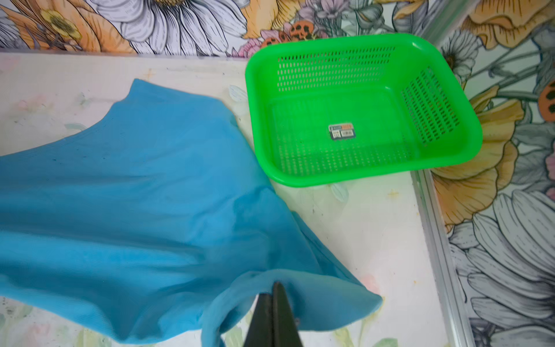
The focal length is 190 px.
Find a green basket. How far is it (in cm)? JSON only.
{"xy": [361, 107], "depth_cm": 43.6}
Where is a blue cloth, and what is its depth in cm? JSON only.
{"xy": [149, 228], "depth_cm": 32.8}
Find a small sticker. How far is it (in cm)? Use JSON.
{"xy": [342, 132], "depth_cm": 41.5}
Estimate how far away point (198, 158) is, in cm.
37.8
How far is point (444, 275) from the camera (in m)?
0.355
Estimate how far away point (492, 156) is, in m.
0.329
